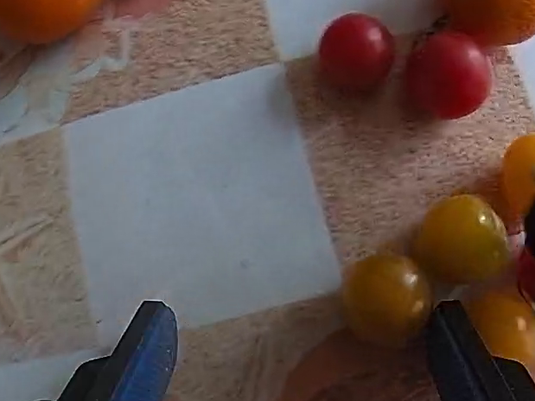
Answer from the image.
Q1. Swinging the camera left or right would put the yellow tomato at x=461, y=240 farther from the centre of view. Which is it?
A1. left

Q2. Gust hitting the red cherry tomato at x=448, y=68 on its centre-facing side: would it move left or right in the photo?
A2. right

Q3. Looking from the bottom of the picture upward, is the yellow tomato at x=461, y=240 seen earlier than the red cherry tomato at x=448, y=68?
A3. yes

